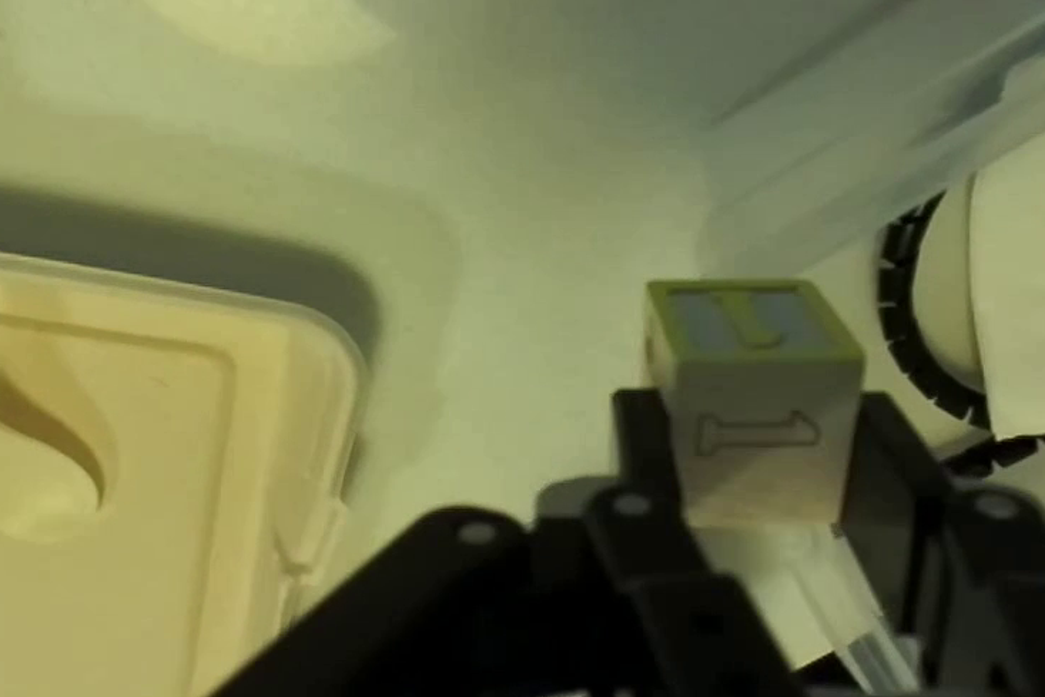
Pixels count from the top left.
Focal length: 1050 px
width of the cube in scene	3.0 cm
